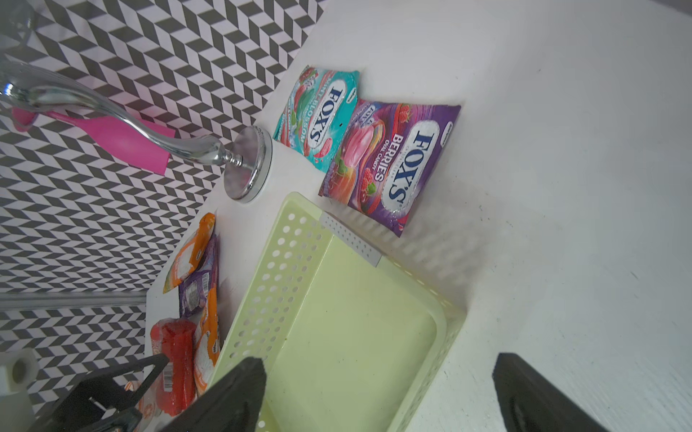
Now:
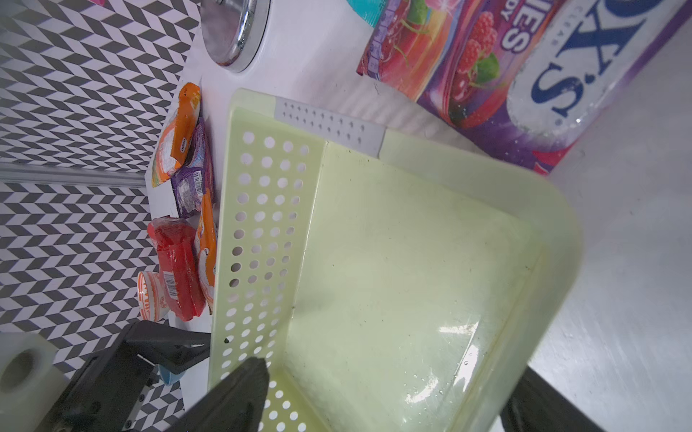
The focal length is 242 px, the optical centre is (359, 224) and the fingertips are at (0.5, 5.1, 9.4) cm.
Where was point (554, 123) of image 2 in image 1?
[399, 206]
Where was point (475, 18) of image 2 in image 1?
[364, 170]
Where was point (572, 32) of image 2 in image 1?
[396, 173]
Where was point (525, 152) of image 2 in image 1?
[393, 220]
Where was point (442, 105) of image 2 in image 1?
[357, 205]
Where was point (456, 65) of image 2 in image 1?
[360, 188]
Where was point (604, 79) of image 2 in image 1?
[411, 187]
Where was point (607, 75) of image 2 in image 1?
[411, 186]
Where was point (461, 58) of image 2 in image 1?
[361, 185]
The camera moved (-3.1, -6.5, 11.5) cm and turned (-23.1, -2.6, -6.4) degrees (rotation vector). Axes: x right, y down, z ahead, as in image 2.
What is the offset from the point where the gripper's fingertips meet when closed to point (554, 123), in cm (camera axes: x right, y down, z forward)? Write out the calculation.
In image 1: (399, 206)
Lens distortion: small
Without the rotation = (399, 206) rotated by (23.1, 2.6, 6.4) degrees = (424, 105)
Parallax in x = 424 - 554 = -130 px
Pixels from centre = 424 - 359 = 65 px
Depth = (focal length * move right - pixels from centre * move ahead) / parallax = (242 * (-3.1) - 65 * 11.5) / (-130) = (-750.2 - 747.5) / (-130) = -1497.7 / (-130) = 11.5 cm
Right of the camera ~ 9.3 cm
Down from the camera ~ -4.5 cm
Offset = (right, down, depth) - fingertips = (9.3, -4.5, 11.5) - (0.5, 5.1, 9.4) = (8.8, -9.6, 2.1) cm
Between the fingers? no
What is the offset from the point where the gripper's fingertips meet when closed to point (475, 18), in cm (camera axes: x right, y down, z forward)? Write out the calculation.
In image 1: (364, 170)
Lens distortion: small
Without the rotation = (364, 170) rotated by (23.1, 2.6, 6.4) degrees = (391, 52)
Parallax in x = 391 - 475 = -84 px
Pixels from centre = 391 - 359 = 32 px
Depth = (focal length * move right - pixels from centre * move ahead) / parallax = (242 * (-3.1) - 32 * 11.5) / (-84) = (-750.2 - 368) / (-84) = -1118.2 / (-84) = 13.3 cm
Right of the camera ~ 6.4 cm
Down from the camera ~ -10.6 cm
Offset = (right, down, depth) - fingertips = (6.4, -10.6, 13.3) - (0.5, 5.1, 9.4) = (5.9, -15.7, 3.9) cm
Between the fingers? no
